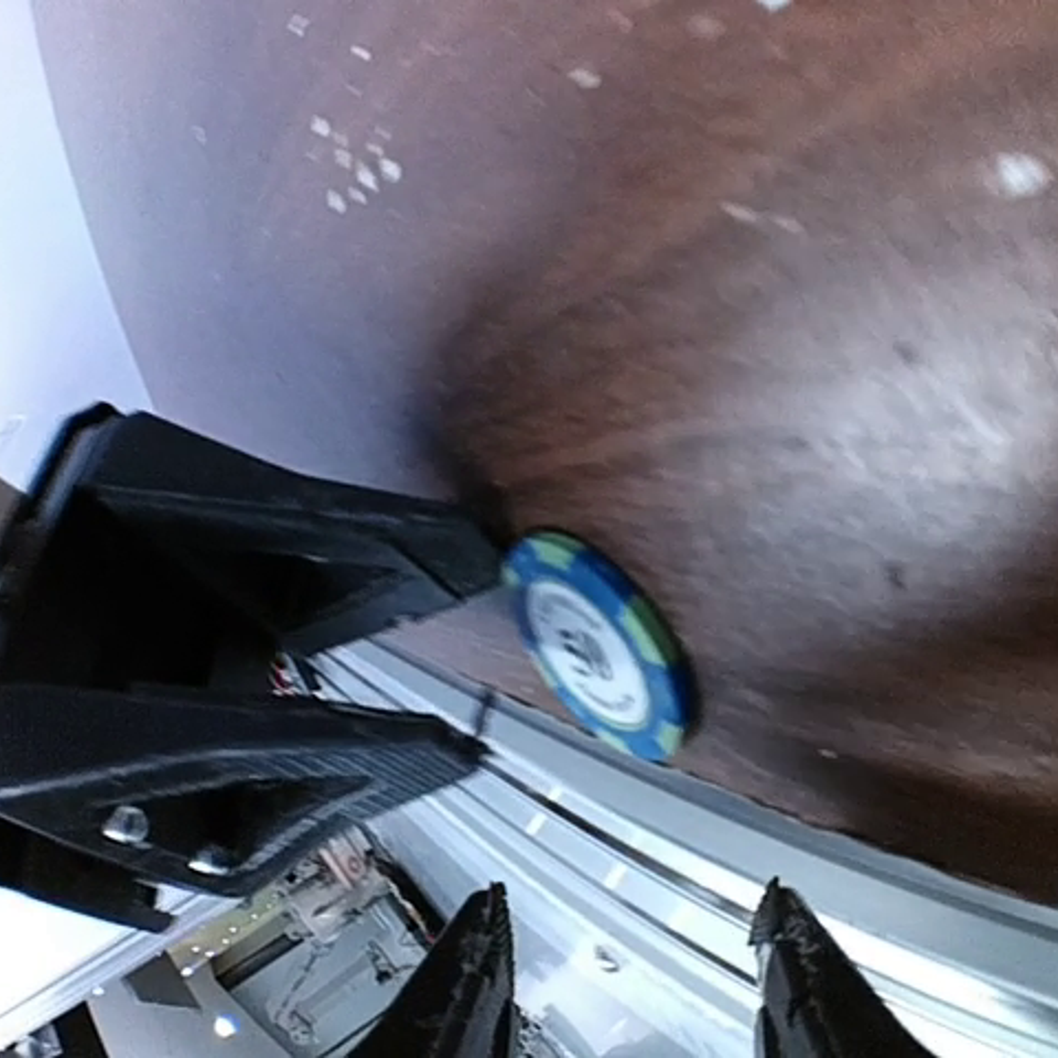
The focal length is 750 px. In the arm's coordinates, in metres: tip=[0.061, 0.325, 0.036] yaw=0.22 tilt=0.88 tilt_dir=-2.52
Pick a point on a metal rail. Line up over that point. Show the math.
Metal rail: at (922, 891)
Spot straight below the gripper: (755, 817)
Gap right in the image ≈ 0.026 m
Gap up in the image ≈ 0.012 m (measured parallel to the ground, though from here the point appears below the landing spot)
Image right, in the arm's axes = (cos(yaw), sin(yaw)) = (cos(0.22), sin(0.22)) = (0.976, 0.218)
Image up, in the arm's axes = (-sin(yaw), cos(yaw)) = (-0.218, 0.976)
Move = gap right × image right + gap up × image up = 0.026 × (0.976, 0.218) + 0.012 × (-0.218, 0.976) = (0.023, 0.017) m
New position = tip + move = (0.061, 0.325) + (0.023, 0.017) = (0.084, 0.342) m
Length of the move = √(0.023² + 0.017²) = 0.029 m
Lined up already (within 0.02 m)? 0.029 ≥ 0.02, so no
